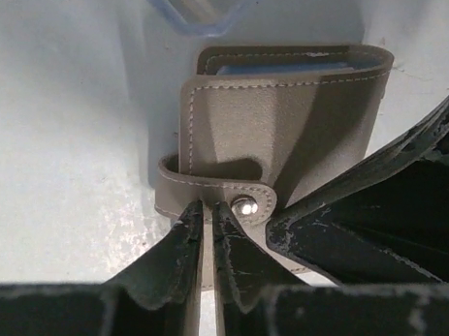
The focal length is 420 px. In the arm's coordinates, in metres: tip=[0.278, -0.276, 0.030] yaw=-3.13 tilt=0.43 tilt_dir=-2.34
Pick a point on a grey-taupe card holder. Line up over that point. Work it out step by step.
Grey-taupe card holder: at (281, 102)
Where the gripper would land: (190, 178)
Gap right in the picture ≈ 0.027 m
Gap up in the picture ≈ 0.038 m
Picture right, in the arm's axes = (cos(yaw), sin(yaw)) = (cos(-3.13), sin(-3.13)) = (-1.000, -0.012)
Picture up, in the arm's axes = (-sin(yaw), cos(yaw)) = (0.012, -1.000)
Move = gap right · picture right + gap up · picture up = 0.027 · (-1.000, -0.012) + 0.038 · (0.012, -1.000) = (-0.027, -0.038) m
Goal = tip + move = (0.278, -0.276) + (-0.027, -0.038) = (0.251, -0.314) m
Distance to move = √((-0.027)² + (-0.038)²) = 0.047 m
Lined up to begin with (within 0.02 m)? 0.047 ≥ 0.02, so no
